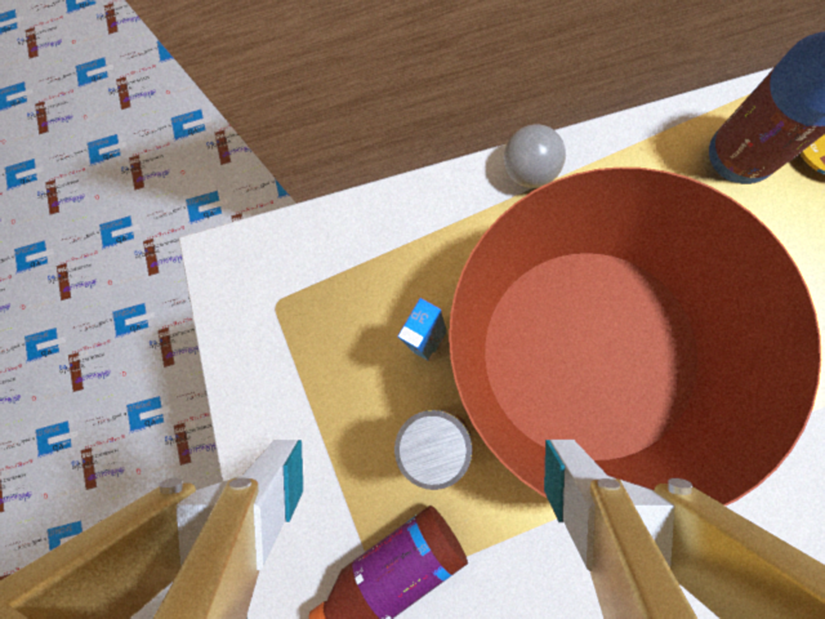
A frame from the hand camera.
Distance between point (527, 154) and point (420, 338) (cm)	20.4 centimetres
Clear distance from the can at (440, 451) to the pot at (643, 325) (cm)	0.6 centimetres
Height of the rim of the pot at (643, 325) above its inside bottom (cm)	12.6 centimetres
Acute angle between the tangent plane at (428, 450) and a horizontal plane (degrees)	0°
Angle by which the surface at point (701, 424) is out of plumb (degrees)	16°
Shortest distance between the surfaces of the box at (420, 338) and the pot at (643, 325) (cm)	1.0 centimetres
